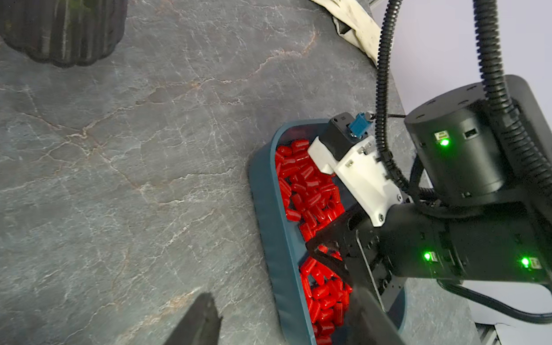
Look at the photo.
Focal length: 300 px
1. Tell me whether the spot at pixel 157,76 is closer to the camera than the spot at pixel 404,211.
No
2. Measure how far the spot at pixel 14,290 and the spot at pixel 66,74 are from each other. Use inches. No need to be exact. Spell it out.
Six inches
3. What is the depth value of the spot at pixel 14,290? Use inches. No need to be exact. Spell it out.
Nine inches
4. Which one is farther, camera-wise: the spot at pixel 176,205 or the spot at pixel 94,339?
The spot at pixel 176,205
